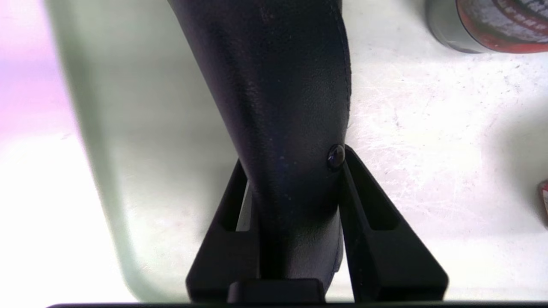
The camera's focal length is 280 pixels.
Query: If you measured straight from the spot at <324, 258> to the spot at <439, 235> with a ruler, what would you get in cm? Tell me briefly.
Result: Looks like 9.5 centimeters.
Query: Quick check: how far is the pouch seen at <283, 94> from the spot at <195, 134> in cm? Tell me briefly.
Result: Around 8.8 centimeters.
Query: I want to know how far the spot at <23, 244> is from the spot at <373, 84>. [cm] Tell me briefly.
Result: roughly 23.6 centimeters
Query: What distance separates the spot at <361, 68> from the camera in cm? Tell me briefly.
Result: Looks like 13.2 centimeters.
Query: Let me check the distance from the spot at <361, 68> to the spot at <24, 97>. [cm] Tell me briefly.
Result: Looks like 17.6 centimeters.
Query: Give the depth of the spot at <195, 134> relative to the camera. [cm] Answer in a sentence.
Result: That's 14.7 centimeters.
